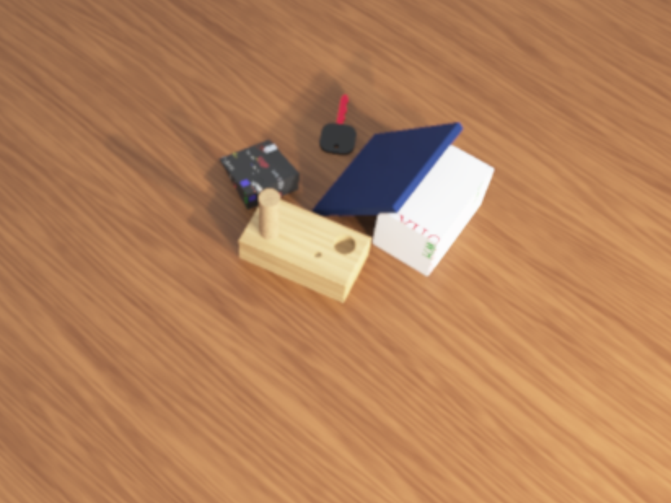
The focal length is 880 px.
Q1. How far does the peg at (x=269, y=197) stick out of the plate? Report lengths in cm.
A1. 4.2 centimeters.

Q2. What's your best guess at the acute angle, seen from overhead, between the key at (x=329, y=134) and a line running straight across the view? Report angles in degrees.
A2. 82 degrees.

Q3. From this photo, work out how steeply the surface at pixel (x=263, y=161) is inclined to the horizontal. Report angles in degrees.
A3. 23 degrees.

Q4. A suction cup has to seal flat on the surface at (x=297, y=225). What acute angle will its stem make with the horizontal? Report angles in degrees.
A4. 90 degrees.

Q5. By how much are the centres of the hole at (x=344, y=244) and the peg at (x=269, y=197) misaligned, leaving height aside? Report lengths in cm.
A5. 5.3 centimeters.

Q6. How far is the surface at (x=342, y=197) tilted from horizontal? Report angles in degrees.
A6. 44 degrees.

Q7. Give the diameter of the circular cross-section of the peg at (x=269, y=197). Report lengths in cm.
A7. 1.4 centimeters.

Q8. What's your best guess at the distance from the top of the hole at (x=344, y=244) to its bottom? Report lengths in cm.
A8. 0.9 centimeters.

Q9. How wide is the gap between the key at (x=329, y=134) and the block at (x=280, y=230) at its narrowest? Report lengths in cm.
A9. 6.8 centimeters.

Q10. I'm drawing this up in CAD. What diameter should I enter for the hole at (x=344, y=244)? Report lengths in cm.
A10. 1.6 centimeters.

